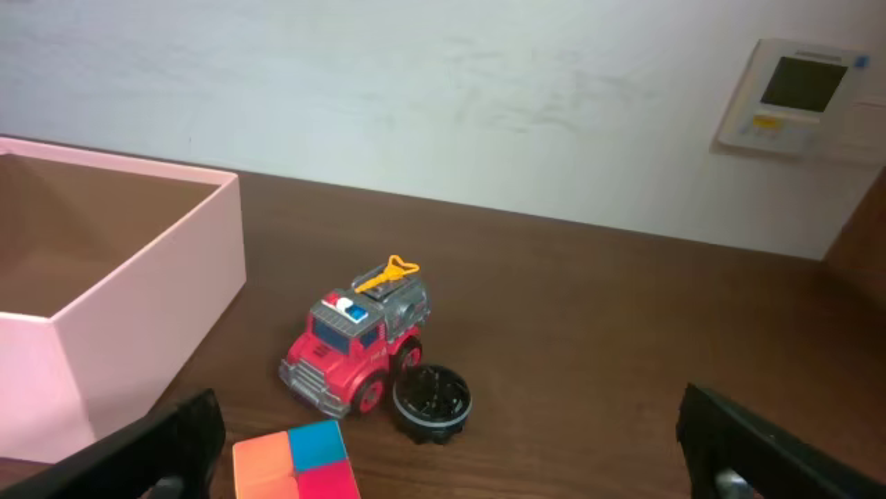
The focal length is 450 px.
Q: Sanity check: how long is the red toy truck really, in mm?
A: approximately 107 millimetres
